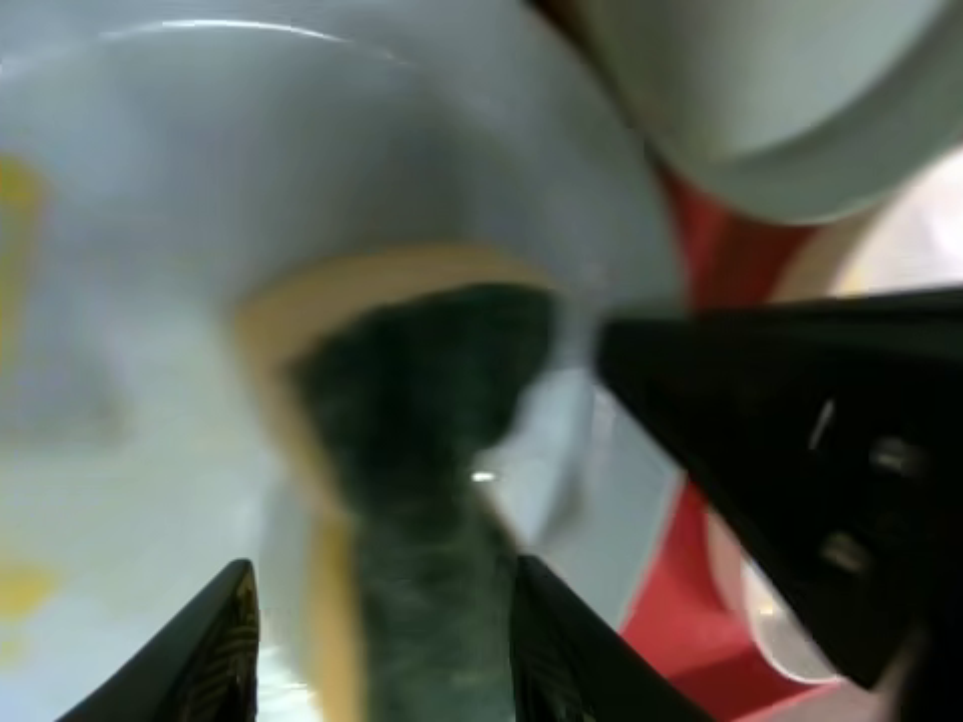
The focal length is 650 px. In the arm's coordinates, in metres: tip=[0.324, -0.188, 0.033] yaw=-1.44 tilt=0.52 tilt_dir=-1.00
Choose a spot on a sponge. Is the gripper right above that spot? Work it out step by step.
Sponge: pixel (408, 482)
Where the gripper would land: (334, 537)
Offset right in the image ~ 0.010 m
Offset up in the image ~ 0.012 m
Image right, in the arm's axes = (cos(yaw), sin(yaw)) = (cos(-1.44), sin(-1.44)) = (0.130, -0.991)
Image up, in the arm's axes = (-sin(yaw), cos(yaw)) = (0.991, 0.130)
Move = offset right * image right + offset up * image up = 0.010 * (0.130, -0.991) + 0.012 * (0.991, 0.130) = (0.013, -0.008) m
Target = tip + move = (0.324, -0.188) + (0.013, -0.008) = (0.337, -0.196) m
Distance to move = sqrt(0.013**2 + (-0.008)**2) = 0.015 m
Lined up (within 0.02 m)? 0.015 < 0.02, so yes
